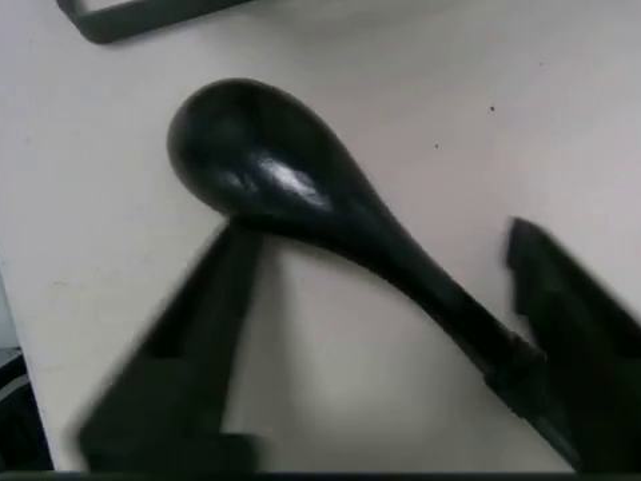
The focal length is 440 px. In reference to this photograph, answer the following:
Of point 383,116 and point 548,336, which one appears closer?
point 548,336

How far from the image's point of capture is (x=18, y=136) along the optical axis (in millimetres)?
128

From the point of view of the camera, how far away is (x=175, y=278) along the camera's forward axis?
0.389 ft

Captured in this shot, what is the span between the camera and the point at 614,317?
0.265ft

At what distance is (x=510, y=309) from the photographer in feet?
0.376

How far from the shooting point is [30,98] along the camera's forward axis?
0.130 metres

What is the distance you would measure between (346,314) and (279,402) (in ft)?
0.091

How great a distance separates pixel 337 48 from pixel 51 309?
0.351 feet

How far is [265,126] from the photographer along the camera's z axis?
103 mm

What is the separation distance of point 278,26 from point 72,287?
0.094m

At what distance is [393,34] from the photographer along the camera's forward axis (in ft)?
0.433

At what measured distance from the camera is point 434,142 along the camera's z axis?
0.125m

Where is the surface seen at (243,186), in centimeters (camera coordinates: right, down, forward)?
(-1.8, -1.2, 10.2)

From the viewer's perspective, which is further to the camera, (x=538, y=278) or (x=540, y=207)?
(x=540, y=207)

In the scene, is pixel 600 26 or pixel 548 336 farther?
pixel 600 26

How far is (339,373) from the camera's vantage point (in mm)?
113

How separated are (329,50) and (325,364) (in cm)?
9.1

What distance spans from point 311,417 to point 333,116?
0.270 ft

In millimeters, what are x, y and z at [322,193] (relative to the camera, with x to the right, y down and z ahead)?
(1, -11, 100)

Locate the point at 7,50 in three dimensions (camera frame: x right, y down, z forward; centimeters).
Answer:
(-9.0, -5.5, 13.3)

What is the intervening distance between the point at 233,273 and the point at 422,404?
2.31 inches
